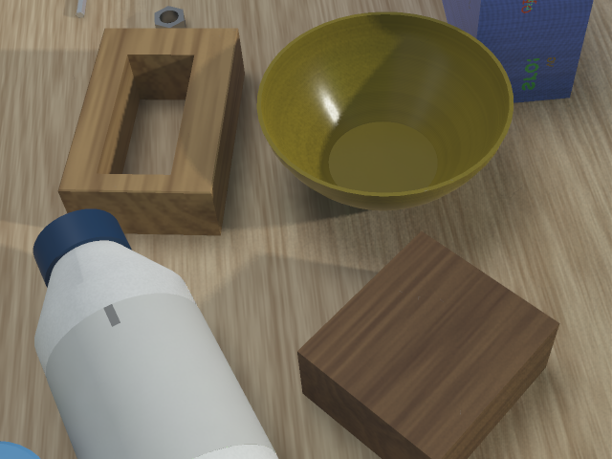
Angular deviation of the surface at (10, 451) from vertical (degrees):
90
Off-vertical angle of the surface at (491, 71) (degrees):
17
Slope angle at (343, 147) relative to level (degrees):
0
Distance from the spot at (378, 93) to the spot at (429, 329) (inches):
4.6
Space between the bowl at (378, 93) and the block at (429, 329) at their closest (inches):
0.4
